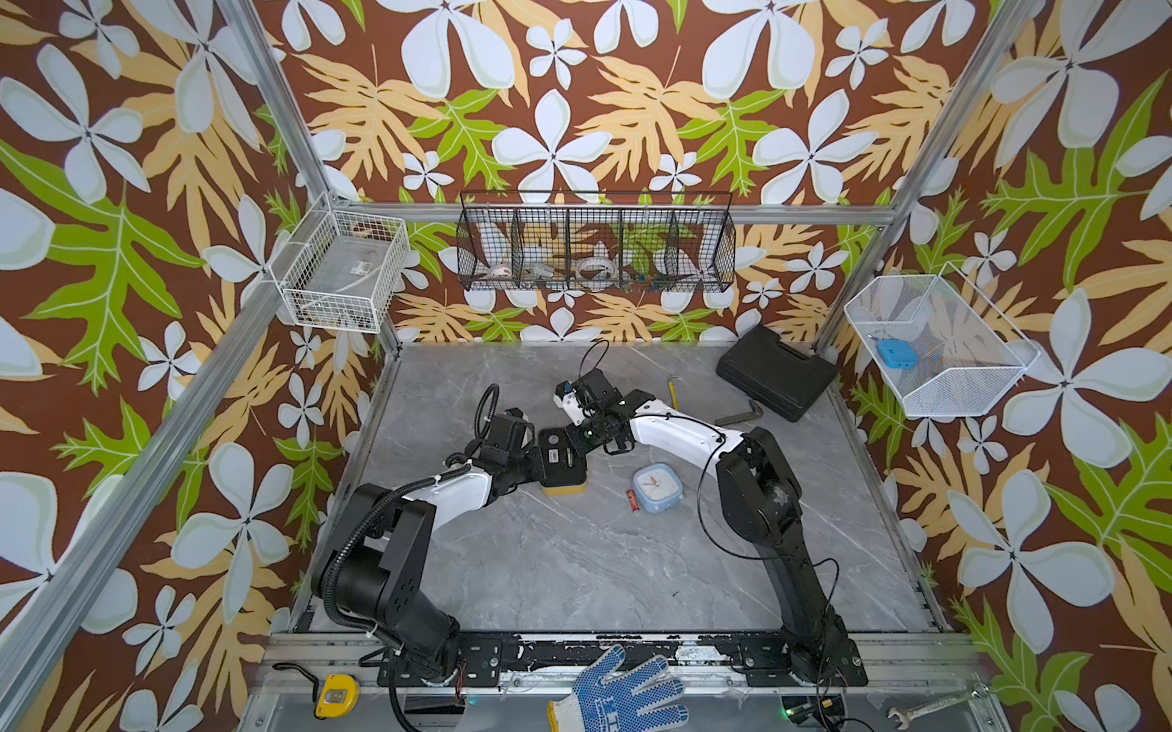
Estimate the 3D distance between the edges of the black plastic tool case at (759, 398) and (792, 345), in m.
0.194
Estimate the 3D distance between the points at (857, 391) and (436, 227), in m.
1.081
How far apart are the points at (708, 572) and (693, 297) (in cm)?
65.7
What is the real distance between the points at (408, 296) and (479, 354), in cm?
23.0
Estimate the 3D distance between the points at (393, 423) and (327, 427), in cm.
14.3
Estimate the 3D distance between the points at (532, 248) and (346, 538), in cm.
72.0
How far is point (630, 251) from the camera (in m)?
1.004
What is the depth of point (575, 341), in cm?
126.2
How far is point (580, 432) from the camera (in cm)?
86.5
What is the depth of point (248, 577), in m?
0.729
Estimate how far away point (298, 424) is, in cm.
86.1
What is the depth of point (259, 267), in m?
0.753
